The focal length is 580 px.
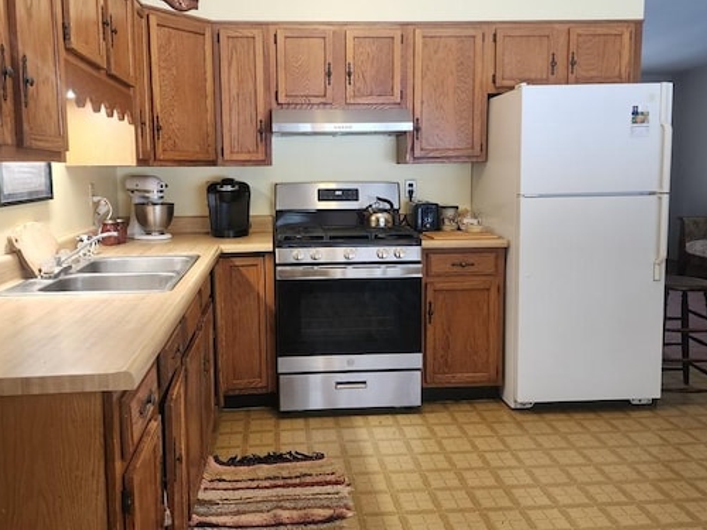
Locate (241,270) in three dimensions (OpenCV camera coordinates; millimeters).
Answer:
(-580, 27, 2952)

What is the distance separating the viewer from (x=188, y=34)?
2964 millimetres

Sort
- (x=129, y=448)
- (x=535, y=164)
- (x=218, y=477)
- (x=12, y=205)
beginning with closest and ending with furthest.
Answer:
(x=129, y=448)
(x=12, y=205)
(x=218, y=477)
(x=535, y=164)

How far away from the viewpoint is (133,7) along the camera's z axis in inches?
102

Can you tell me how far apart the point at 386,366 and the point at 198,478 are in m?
1.20

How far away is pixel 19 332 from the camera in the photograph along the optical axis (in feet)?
4.52

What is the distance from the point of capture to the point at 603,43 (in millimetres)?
3284

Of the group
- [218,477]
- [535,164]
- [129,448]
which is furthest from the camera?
[535,164]

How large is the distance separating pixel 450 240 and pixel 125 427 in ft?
7.20

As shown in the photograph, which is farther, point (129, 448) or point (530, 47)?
point (530, 47)

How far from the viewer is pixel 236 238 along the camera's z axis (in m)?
3.17

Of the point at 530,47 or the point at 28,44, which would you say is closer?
the point at 28,44

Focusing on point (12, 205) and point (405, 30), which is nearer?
point (12, 205)

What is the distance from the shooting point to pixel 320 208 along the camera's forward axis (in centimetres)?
350

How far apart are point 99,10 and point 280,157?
1.56 metres

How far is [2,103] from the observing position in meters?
1.25

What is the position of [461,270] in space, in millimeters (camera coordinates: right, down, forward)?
(579, 28, 3129)

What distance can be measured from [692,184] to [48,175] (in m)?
7.94

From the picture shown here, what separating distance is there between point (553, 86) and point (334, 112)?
1123mm

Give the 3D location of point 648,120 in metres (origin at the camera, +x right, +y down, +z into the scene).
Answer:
(1.47, -0.72, 2.89)

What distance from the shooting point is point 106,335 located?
4.43 ft

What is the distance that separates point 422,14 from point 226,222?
1596mm

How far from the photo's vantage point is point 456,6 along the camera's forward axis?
320 centimetres
